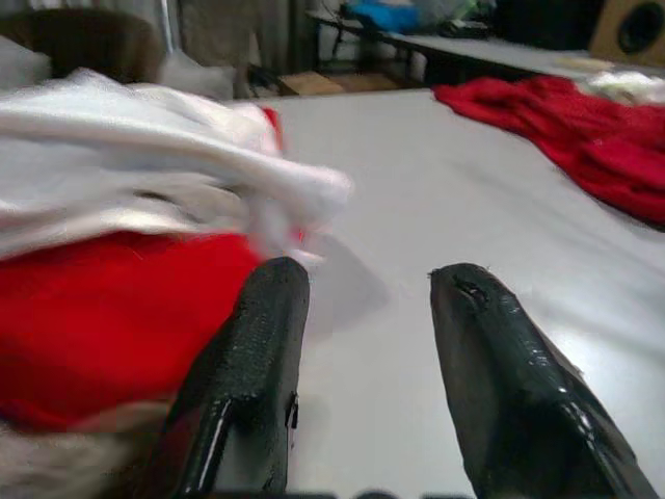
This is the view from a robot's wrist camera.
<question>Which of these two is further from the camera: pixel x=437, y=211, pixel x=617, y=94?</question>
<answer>Pixel x=617, y=94</answer>
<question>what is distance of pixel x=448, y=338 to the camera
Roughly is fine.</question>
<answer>4 inches</answer>
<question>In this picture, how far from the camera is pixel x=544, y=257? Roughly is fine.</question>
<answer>12 inches</answer>
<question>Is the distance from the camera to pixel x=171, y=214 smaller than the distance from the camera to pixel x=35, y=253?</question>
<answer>No</answer>
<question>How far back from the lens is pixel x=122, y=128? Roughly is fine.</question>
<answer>7 inches</answer>
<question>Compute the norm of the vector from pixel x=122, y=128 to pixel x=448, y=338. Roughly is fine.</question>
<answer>6 inches</answer>
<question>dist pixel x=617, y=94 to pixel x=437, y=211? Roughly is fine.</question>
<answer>22 inches</answer>
